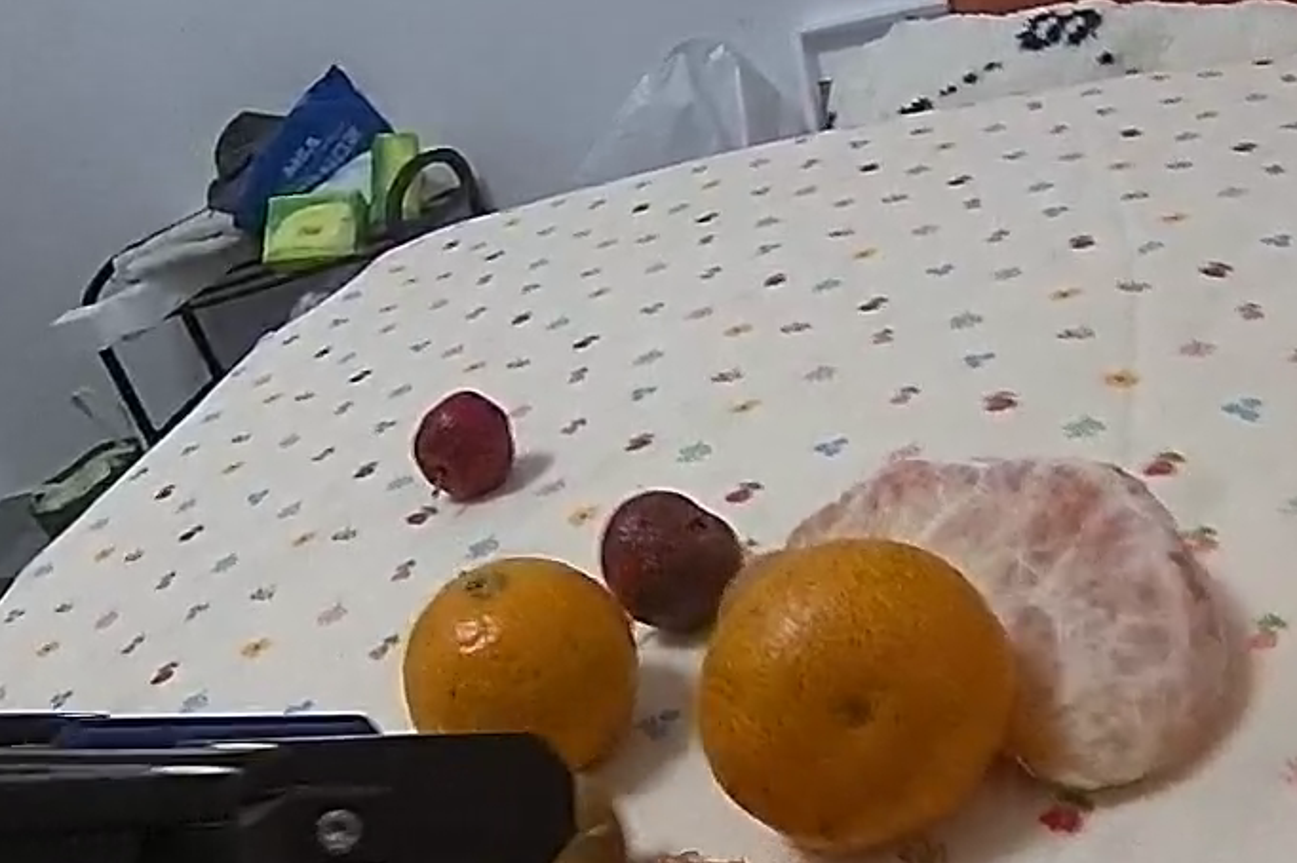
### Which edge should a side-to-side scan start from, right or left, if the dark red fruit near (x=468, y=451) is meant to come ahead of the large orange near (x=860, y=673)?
left

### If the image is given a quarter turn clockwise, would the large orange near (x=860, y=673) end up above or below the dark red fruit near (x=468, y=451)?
below

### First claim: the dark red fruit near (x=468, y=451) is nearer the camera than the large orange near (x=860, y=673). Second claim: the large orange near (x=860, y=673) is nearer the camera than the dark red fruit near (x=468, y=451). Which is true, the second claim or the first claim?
the second claim

